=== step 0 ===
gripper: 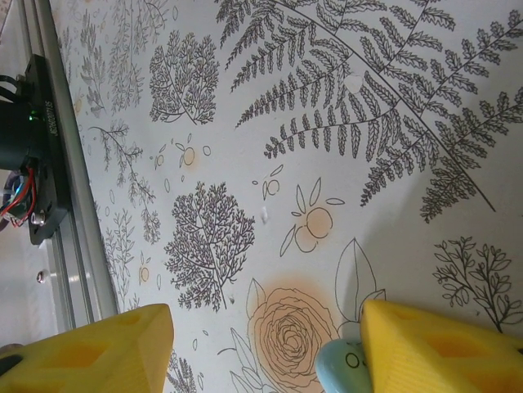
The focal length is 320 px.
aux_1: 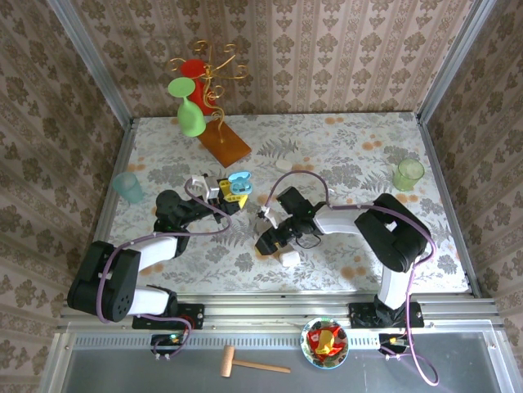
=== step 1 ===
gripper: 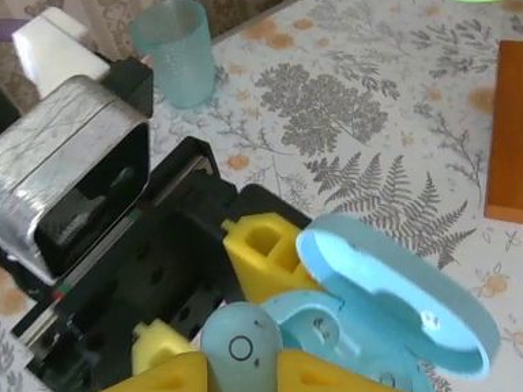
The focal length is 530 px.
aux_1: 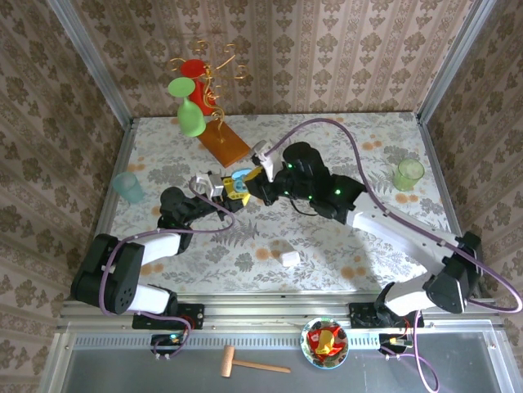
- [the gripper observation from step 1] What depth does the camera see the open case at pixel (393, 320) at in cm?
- 15 cm
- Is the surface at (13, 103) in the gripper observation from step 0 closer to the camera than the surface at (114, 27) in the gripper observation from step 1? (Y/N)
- Y
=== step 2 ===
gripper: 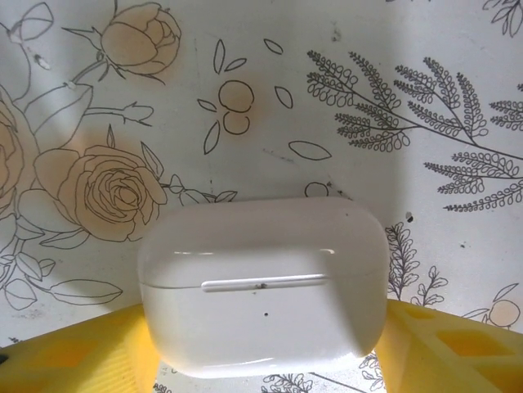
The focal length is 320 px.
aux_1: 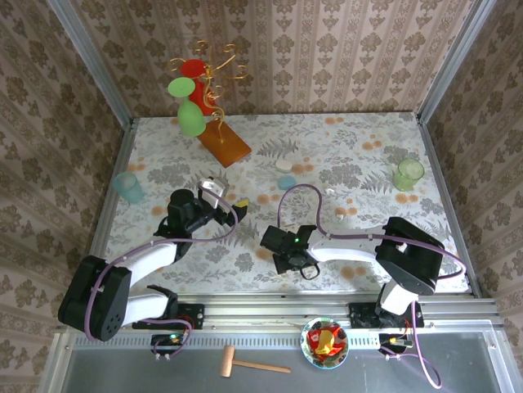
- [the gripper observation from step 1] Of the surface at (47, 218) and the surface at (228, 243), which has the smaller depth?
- The surface at (47, 218)
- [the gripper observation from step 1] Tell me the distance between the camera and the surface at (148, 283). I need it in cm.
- 19 cm
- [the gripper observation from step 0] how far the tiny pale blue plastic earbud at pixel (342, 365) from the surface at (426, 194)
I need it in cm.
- 6 cm
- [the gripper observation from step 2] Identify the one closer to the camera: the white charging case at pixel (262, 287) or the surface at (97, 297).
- The white charging case at pixel (262, 287)
